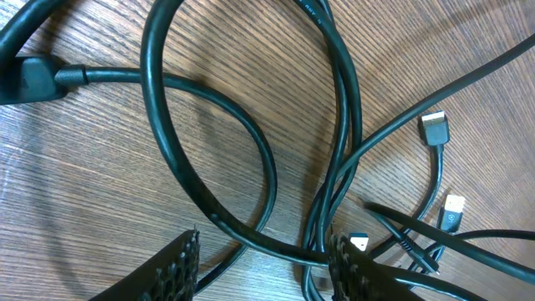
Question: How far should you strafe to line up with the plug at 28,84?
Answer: left by 3.1 inches

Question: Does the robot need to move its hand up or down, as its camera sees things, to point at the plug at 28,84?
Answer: up

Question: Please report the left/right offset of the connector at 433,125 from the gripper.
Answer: right by 4.1 inches

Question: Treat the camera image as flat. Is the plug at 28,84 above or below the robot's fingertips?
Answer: above

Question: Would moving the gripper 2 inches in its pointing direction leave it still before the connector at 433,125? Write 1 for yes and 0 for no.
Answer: 1

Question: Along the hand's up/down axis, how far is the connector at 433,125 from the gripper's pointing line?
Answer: up by 0.5 inches

